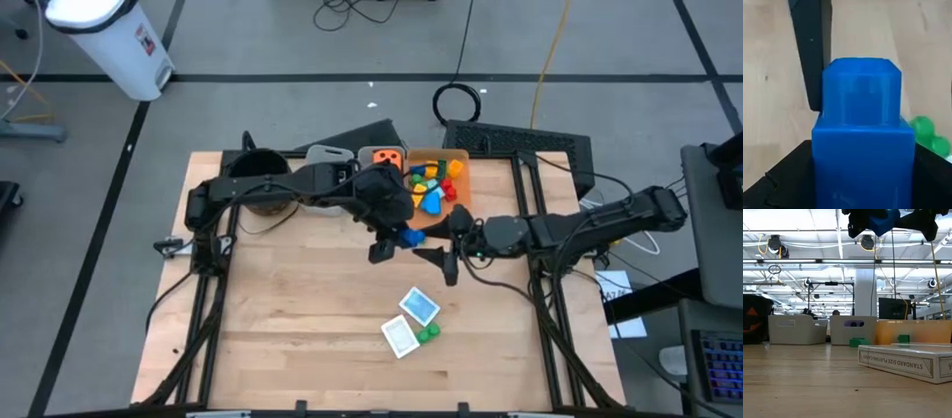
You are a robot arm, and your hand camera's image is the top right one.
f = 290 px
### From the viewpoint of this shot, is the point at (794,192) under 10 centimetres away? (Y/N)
Y

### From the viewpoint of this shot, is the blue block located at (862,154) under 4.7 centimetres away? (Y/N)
N

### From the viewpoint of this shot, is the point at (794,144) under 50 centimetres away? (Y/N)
Y

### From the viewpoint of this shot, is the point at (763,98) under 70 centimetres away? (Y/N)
Y

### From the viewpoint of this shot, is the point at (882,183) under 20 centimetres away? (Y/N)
Y

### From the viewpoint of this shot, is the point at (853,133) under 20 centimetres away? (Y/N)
Y

